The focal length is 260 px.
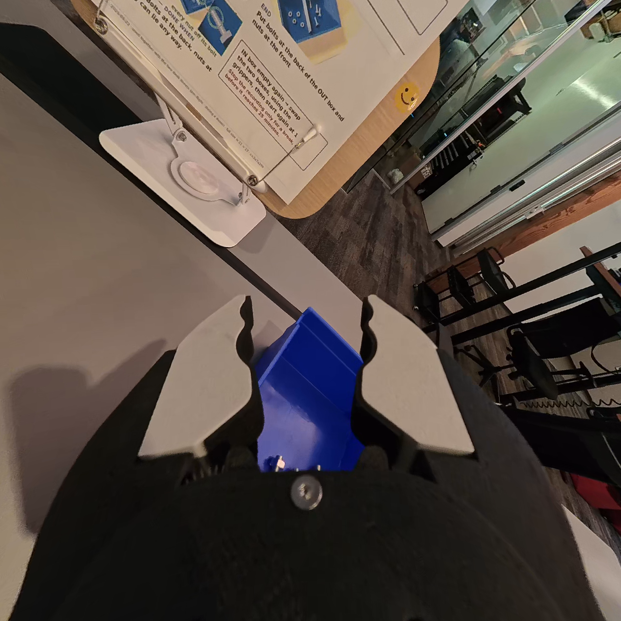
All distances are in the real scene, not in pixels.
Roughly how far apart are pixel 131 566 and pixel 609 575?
1621 millimetres

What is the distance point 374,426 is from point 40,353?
0.302 m

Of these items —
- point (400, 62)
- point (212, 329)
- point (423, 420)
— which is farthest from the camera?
point (400, 62)

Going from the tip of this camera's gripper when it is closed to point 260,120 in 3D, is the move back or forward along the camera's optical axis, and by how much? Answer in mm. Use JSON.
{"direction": "forward", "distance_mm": 140}

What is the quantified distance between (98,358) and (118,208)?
197mm

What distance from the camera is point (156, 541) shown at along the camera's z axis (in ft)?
0.144

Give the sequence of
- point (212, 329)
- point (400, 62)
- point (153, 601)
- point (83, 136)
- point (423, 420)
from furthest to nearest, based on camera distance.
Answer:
point (83, 136)
point (400, 62)
point (212, 329)
point (423, 420)
point (153, 601)

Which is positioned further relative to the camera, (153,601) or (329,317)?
(329,317)

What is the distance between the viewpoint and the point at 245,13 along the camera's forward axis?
0.821ft

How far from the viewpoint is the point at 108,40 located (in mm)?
254

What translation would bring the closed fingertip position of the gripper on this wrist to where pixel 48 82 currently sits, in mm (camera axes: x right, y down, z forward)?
(-343, -294, 198)

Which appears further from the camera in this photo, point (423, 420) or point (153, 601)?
point (423, 420)

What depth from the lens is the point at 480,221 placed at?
11.613ft

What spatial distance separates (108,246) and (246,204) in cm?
24.8

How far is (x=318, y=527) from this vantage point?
0.046m

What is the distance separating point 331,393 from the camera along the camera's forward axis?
0.404 meters

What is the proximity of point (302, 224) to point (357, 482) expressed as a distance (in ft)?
6.438

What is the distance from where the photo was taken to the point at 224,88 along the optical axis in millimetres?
275

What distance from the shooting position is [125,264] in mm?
308

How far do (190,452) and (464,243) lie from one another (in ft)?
16.732

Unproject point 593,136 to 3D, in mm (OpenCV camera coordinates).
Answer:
(2913, -1796, 2687)

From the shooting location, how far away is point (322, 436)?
14.79 inches

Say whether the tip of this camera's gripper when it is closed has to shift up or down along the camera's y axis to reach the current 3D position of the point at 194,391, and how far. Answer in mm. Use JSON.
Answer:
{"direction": "down", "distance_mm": 30}

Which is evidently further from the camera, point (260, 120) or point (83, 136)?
point (83, 136)

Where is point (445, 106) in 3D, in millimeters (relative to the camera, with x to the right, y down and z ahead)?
(1565, -2354, 3012)

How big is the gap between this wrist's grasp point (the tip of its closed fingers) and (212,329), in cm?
5.9

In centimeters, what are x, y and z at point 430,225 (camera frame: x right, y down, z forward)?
(185.3, -131.1, 400.7)
